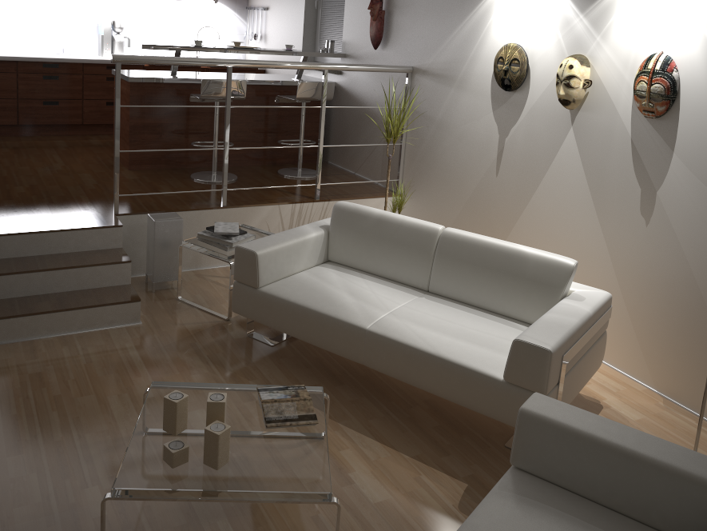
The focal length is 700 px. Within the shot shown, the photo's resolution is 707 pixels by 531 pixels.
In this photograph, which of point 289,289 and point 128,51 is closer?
point 289,289

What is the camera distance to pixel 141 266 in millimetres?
4829

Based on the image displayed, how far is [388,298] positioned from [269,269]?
66 centimetres

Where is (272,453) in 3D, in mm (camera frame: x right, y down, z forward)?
(-295, 671, 2683)

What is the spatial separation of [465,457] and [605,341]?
1007 mm

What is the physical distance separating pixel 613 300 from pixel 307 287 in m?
1.73

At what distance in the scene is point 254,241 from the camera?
3887mm

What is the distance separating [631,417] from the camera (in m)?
3.64

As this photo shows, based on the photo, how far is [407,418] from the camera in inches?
136

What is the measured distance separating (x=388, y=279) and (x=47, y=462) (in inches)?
76.0

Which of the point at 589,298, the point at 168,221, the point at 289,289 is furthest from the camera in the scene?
the point at 168,221

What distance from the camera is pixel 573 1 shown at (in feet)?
13.0

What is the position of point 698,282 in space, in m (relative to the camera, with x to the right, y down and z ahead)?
(1.72, 0.08, 3.58)

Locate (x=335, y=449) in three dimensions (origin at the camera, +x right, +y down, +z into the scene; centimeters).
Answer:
(-8, 78, 317)

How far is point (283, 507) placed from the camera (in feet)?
9.21

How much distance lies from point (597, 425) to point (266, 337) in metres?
2.14

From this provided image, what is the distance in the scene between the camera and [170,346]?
3.92 meters

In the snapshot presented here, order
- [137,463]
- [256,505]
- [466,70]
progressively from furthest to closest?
[466,70], [256,505], [137,463]

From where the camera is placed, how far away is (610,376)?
13.2ft

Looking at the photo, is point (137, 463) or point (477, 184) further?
point (477, 184)

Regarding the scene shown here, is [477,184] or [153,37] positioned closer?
[477,184]

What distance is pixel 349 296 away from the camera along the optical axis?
3.74m

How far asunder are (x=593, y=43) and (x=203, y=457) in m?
3.00
